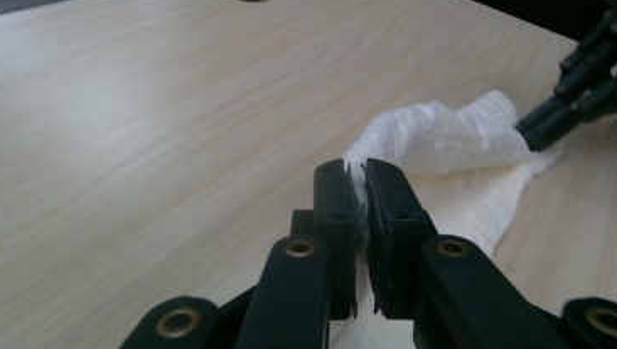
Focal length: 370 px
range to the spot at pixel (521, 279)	0.21 m
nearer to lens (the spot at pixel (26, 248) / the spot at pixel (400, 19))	the spot at pixel (26, 248)
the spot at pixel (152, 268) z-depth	0.19 m
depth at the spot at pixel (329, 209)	0.08 m
